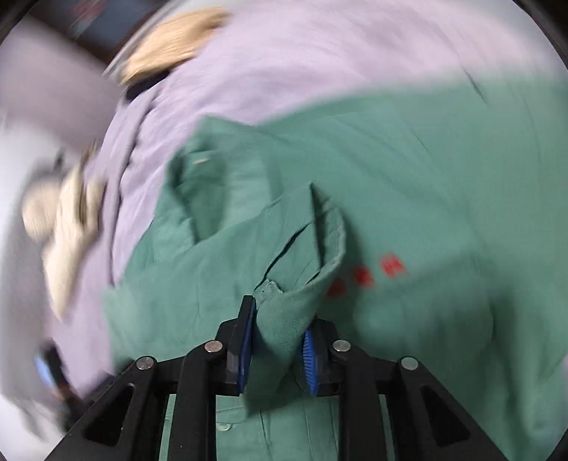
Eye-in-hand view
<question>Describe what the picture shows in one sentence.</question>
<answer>Two dark gripper fingers pinch a piece of green cloth that lies over pale lilac fabric, with other blurry items at the upper left.</answer>
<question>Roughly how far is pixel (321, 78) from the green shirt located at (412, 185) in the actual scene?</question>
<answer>13.0 centimetres</answer>
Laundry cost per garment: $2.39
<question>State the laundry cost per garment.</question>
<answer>$2.39 per garment</answer>
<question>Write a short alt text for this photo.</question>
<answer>A black gripper holds a bunched-up fold of green fabric.</answer>
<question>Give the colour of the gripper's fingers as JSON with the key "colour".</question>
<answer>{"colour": "black"}</answer>
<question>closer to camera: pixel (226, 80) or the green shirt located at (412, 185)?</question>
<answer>the green shirt located at (412, 185)</answer>
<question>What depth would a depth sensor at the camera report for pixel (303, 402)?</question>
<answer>11.1 centimetres</answer>
